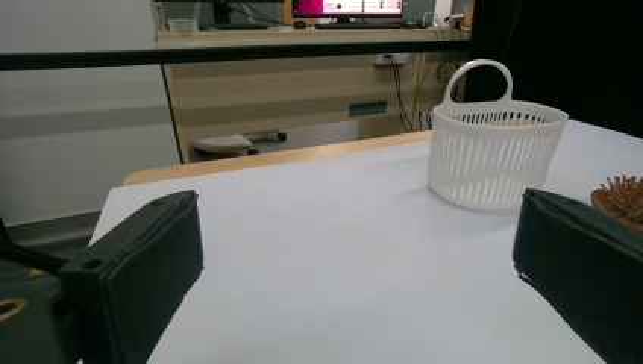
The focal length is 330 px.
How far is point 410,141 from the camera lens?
0.586m

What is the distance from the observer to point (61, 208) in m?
1.307

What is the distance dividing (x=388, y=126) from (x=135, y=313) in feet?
6.126

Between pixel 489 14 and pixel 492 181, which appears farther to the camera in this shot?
pixel 489 14

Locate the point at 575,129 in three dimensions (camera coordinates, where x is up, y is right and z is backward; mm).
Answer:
(96, 463, -596)

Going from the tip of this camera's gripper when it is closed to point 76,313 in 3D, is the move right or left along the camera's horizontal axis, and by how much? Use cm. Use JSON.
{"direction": "left", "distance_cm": 5.1}

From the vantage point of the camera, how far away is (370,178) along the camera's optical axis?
41.8 centimetres

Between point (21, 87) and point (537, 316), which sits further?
point (21, 87)

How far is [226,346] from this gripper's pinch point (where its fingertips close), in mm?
148

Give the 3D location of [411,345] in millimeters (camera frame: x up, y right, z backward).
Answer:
(-102, 56, -205)

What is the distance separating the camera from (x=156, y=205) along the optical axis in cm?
8.1

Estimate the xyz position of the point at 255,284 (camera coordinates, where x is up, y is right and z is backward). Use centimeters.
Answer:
(-7.8, -5.1, -25.3)

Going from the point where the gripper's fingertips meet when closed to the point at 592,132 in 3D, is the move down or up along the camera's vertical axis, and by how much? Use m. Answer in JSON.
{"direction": "up", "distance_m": 0.095}

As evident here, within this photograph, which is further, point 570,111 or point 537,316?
point 570,111

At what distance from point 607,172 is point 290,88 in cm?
122.9

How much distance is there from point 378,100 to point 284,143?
2.561 ft

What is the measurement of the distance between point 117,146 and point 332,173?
118.4cm

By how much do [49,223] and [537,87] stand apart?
7.092 ft

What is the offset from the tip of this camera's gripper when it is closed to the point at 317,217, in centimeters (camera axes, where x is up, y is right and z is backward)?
(-2.9, -1.4, -22.4)

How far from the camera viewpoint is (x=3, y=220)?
49.43 inches

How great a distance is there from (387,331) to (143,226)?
187 millimetres

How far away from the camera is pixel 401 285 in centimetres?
25.1

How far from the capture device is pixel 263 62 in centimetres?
137.4

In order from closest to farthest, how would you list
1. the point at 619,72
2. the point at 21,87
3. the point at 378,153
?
the point at 378,153, the point at 21,87, the point at 619,72

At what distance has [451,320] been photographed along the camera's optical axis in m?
0.222

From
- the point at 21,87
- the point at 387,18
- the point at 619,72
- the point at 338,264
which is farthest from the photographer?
the point at 387,18

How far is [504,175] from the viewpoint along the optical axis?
1.062 ft
